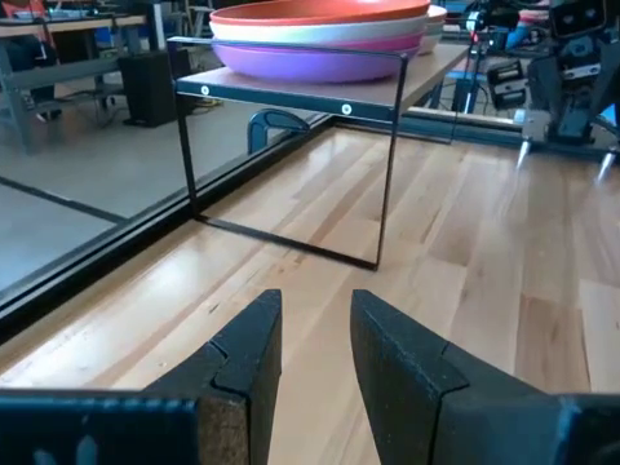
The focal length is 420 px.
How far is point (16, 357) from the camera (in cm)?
28.7
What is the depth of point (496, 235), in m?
0.426
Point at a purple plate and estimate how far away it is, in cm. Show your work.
Position in the image: (268, 63)
Endpoints: (304, 82), (307, 51)
Size in the image = sqrt((307 - 304)**2 + (82 - 51)**2) = 31 px
Actual size ~ 2.4 cm
Depth = focal length * actual size / size in the image = 420 * 2.4 / 31 = 32.5 cm
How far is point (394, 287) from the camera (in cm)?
35.5
